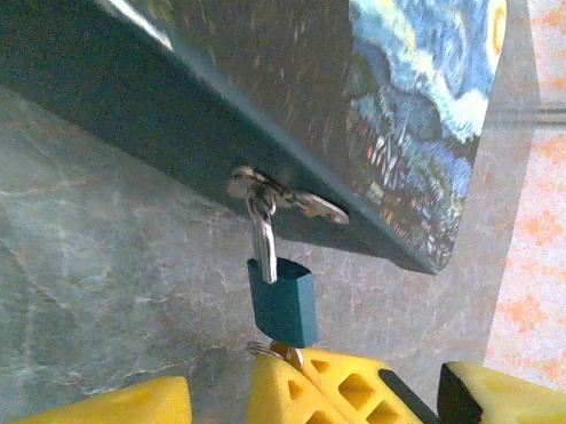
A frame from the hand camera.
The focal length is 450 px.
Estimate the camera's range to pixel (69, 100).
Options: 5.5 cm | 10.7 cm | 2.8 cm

10.7 cm

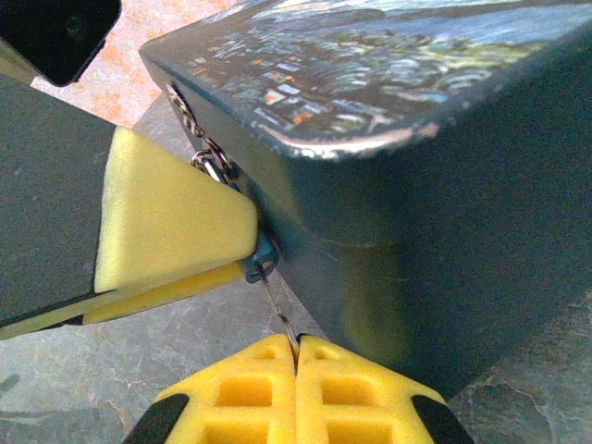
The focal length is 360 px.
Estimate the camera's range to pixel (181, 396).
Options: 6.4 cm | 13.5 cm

6.4 cm

